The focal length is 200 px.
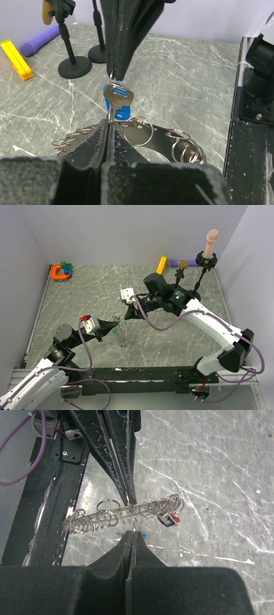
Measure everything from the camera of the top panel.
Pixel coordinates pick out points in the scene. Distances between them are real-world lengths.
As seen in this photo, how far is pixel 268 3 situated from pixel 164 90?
0.419m

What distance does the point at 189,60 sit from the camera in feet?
2.086

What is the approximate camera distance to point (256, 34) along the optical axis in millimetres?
691

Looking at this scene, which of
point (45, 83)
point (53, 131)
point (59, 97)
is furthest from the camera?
point (45, 83)

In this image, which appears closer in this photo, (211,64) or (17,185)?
(17,185)

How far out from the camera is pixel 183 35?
2.548 ft

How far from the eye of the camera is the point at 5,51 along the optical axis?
0.583 metres

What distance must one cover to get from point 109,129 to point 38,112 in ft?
1.485

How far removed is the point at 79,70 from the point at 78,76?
0.021 m

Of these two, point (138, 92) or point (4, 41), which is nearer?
point (138, 92)

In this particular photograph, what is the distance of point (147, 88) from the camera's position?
21.69 inches

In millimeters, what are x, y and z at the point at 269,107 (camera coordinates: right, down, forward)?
(297, 11, 473)

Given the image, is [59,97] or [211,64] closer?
[59,97]

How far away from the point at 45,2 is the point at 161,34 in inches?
16.94

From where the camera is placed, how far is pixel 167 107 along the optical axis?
1.639ft

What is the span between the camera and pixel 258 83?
468 millimetres

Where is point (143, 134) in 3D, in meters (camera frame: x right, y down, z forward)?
(0.005, 0.025, 0.156)

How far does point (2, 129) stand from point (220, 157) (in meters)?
0.502

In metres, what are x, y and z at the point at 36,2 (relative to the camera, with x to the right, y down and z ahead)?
(-0.372, -0.376, 0.700)

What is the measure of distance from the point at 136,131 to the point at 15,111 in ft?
1.583

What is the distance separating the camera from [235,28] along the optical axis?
0.697 m

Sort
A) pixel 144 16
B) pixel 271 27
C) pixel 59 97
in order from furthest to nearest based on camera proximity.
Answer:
pixel 59 97
pixel 271 27
pixel 144 16

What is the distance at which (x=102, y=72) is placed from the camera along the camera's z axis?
613 mm
